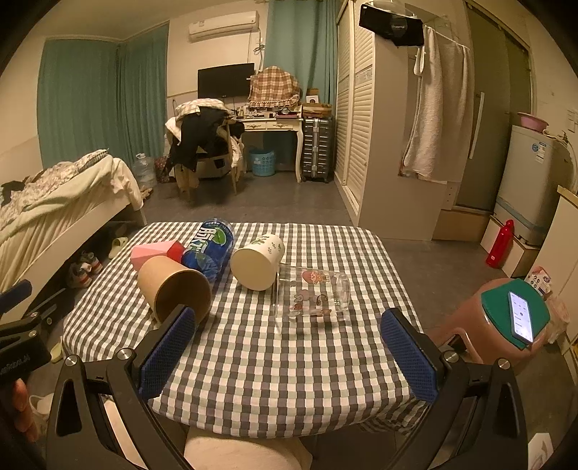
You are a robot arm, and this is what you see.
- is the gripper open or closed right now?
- it's open
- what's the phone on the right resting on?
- the phone is on a stool with a green top.
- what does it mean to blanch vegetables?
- boil briefly, then cool in ice water
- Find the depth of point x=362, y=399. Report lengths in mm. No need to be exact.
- about 182 millimetres
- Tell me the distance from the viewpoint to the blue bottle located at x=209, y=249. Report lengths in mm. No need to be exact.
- about 322 millimetres
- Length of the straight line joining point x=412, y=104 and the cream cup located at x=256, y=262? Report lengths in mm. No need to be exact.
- about 1288 millimetres
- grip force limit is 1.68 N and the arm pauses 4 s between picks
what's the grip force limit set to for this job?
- 1.68 N
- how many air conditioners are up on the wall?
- just one
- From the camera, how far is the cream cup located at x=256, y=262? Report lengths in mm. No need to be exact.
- about 312 millimetres
